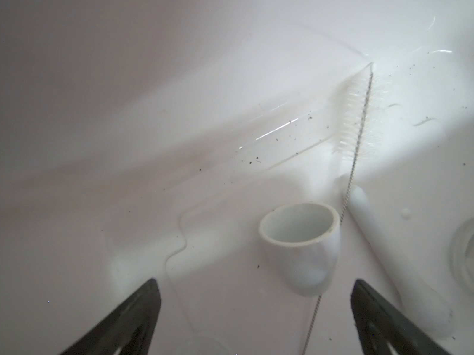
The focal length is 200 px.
Could you tell me how far to the left or right the white pestle at (x=392, y=261) is from the fingers, in inches? Reply in plain English. With respect to the gripper tips, the lateral displacement of the white pestle at (x=392, y=261) is 3.6 inches right.
Estimate how much forward motion is left before the fingertips draw even with the white pestle at (x=392, y=261). Give it in inches. Reply in plain English. Measured along the approach axis, the fingertips are short of the white pestle at (x=392, y=261) by 1.2 inches.
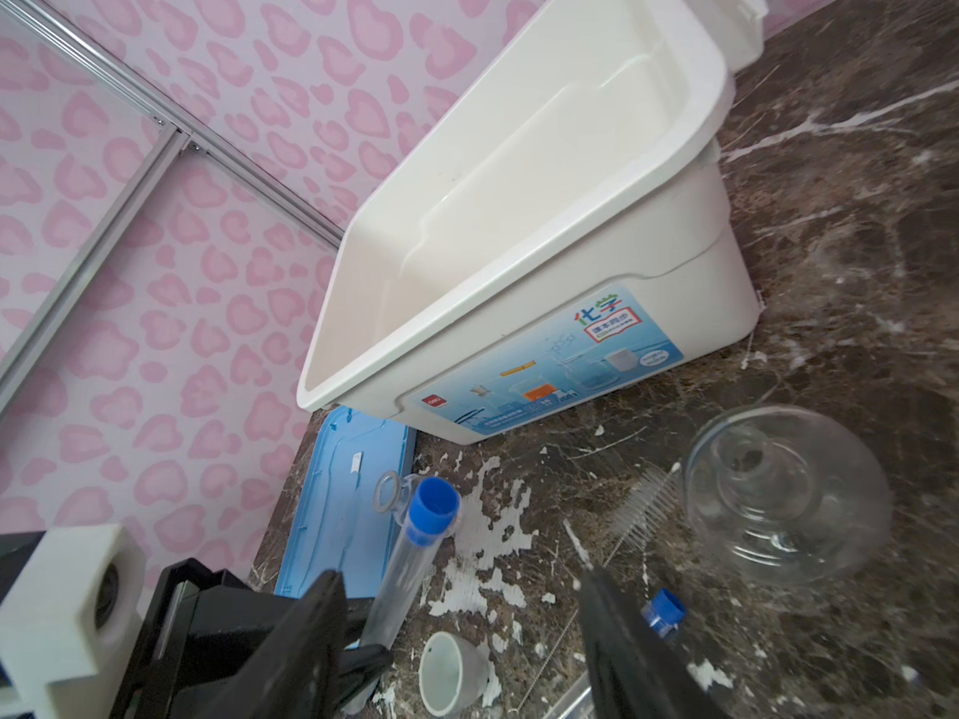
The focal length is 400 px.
Estimate how much forward motion is left before the fingertips draw even with the white mortar bowl at (x=451, y=673). Give it in inches. Reply in plain English. Measured along the approach axis, the fingertips are short of the white mortar bowl at (x=451, y=673) by 4.1 inches.
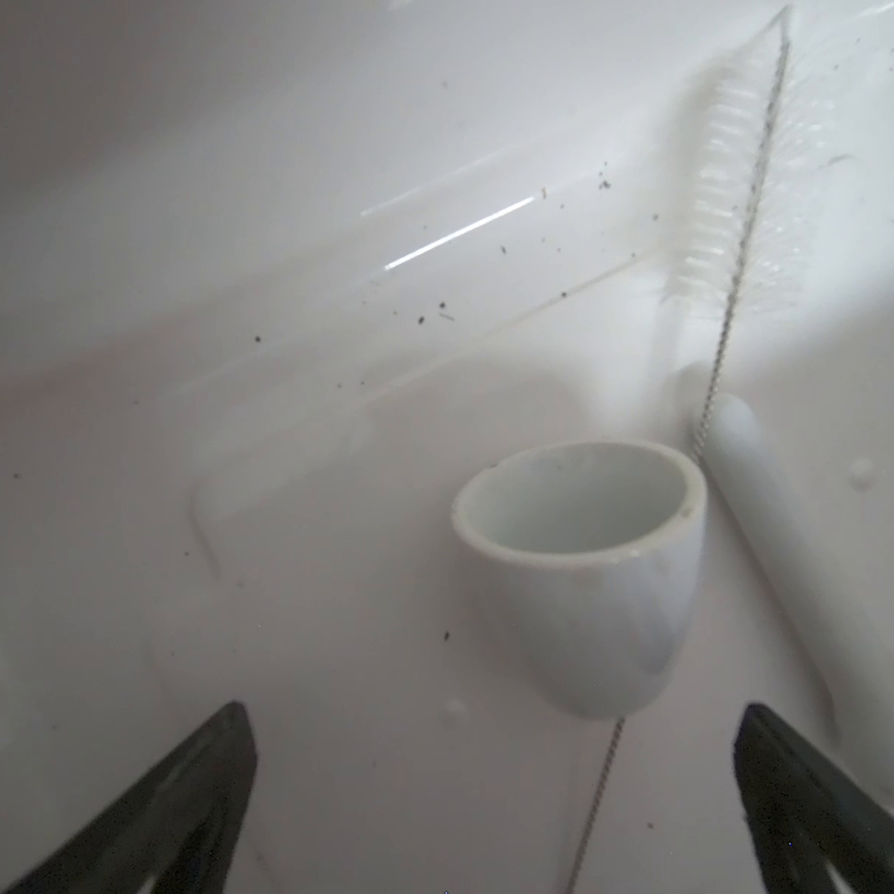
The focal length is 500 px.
Estimate how much forward motion is left before the fingertips draw even with the white pestle at (x=822, y=619). Give it in inches. Reply in plain English. Measured along the approach axis, the fingertips are short of the white pestle at (x=822, y=619) by 1.0 inches.
